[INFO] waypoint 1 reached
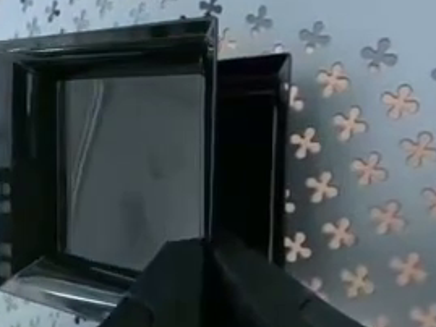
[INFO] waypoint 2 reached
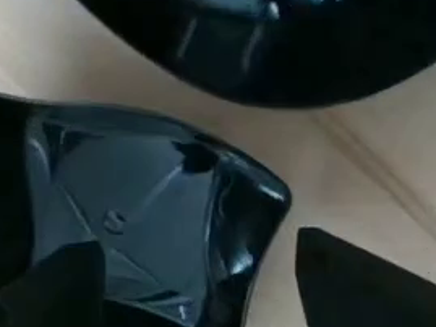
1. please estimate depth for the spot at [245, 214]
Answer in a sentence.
Relative to the camera, the spot at [245, 214] sits at a depth of 13.0 cm.
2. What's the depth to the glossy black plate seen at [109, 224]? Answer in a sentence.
In camera coordinates, the glossy black plate seen at [109, 224] has a depth of 13.1 cm.
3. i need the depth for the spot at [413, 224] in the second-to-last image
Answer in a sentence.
The z-distance from the camera to the spot at [413, 224] in the second-to-last image is 11.3 cm.
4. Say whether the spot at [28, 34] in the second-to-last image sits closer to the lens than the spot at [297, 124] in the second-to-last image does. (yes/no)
no
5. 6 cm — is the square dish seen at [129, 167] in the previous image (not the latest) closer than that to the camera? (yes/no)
no
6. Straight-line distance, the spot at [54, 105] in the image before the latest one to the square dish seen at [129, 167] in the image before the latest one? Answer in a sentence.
The segment joining the spot at [54, 105] in the image before the latest one and the square dish seen at [129, 167] in the image before the latest one has a length of 2.9 cm.
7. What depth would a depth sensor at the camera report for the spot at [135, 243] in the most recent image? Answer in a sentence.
The spot at [135, 243] in the most recent image is at a depth of 13.2 cm.
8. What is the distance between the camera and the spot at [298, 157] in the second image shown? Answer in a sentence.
Seen from the camera, the spot at [298, 157] in the second image shown lies at a depth of 12.9 cm.
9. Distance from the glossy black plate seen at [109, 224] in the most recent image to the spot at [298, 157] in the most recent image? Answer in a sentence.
Going straight from the spot at [298, 157] in the most recent image to the glossy black plate seen at [109, 224] in the most recent image covers 5.0 cm.
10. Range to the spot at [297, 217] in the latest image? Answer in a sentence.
The estimated depth of the spot at [297, 217] in the latest image from the camera is 13.4 cm.
